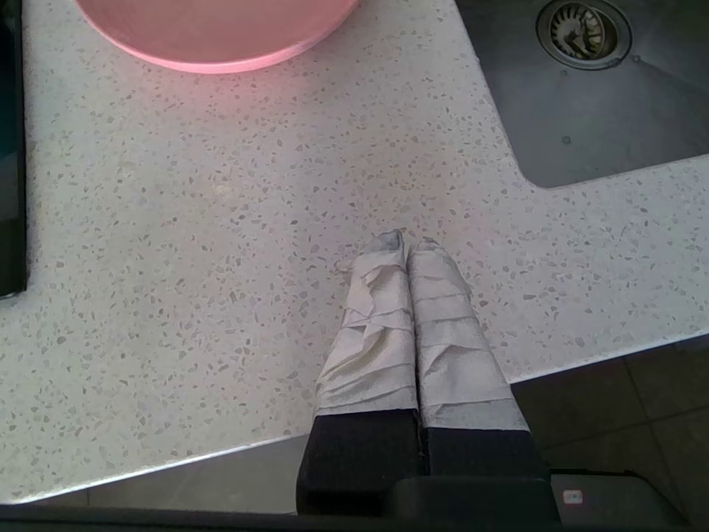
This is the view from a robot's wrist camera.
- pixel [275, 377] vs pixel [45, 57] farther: Pixel [45, 57].
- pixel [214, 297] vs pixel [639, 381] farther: Pixel [639, 381].
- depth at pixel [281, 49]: 28.3 cm.
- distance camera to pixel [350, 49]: 31.7 cm.
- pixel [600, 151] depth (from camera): 28.5 cm.
